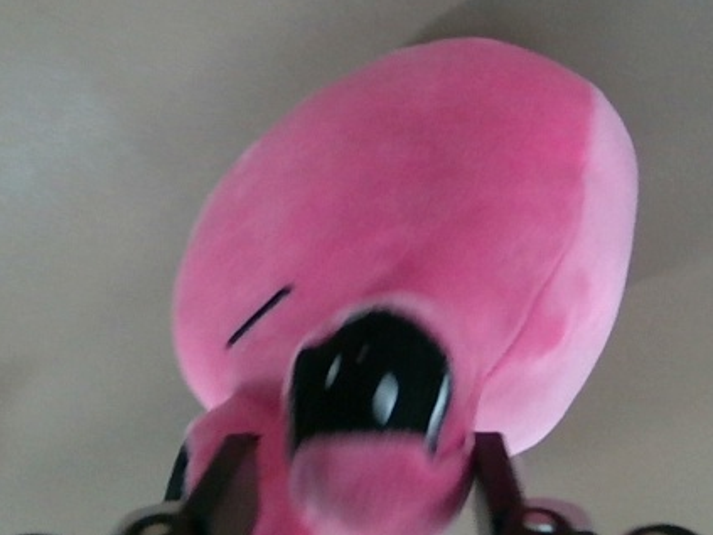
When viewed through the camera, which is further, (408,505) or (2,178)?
(2,178)

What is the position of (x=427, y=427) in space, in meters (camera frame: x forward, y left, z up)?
(0.137, -0.015, -0.033)

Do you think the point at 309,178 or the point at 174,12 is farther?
the point at 174,12

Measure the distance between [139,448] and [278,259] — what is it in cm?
30.3

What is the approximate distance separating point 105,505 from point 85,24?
0.33 meters

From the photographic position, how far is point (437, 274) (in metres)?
0.16

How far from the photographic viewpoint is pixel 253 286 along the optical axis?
0.596 feet

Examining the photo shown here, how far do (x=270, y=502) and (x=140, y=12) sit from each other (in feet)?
0.73

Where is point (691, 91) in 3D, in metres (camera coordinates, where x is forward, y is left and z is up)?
(0.260, -0.141, 0.074)

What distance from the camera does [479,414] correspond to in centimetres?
18.0

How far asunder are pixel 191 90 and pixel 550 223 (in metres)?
0.19

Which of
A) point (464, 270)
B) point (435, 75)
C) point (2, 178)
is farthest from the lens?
point (2, 178)

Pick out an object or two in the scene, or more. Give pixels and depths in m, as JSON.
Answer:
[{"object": "pink toy", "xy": [420, 225], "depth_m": 0.164}]

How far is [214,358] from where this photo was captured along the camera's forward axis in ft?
0.62

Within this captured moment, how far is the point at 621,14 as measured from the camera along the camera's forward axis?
250mm

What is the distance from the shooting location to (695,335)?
31.9cm

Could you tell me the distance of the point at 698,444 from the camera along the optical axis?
353mm

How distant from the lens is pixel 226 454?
151 mm
